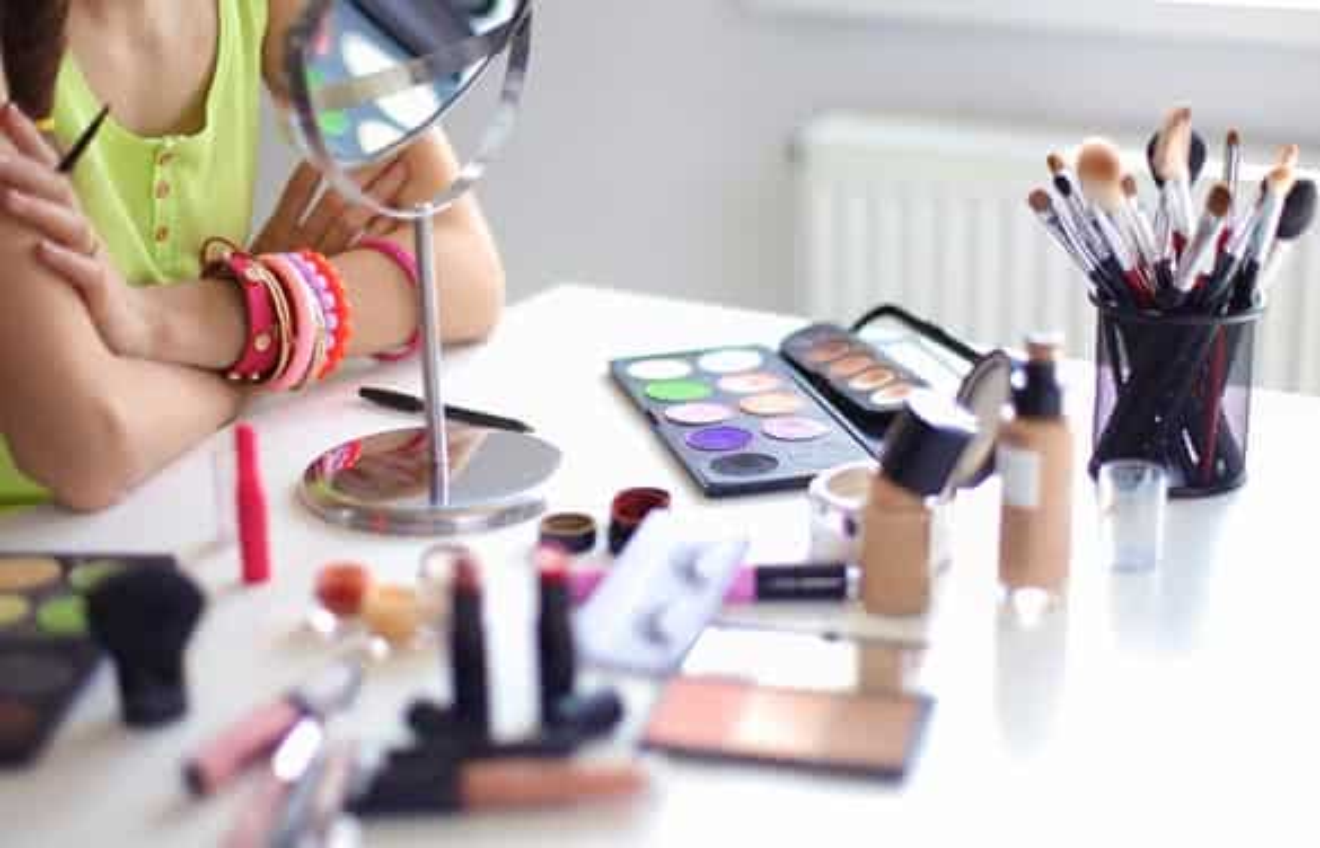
Question: How far is the eyeliner pencil at (450, 411) from me, looking through this camera?
Answer: 1.68 meters

Question: 0.037 meters wide hole, the makeup brush holder pass or not
True or false?
Answer: False

Question: What would you say the width of the liquid foundation bottle at (1036, 479) is?
Answer: 0.03 meters

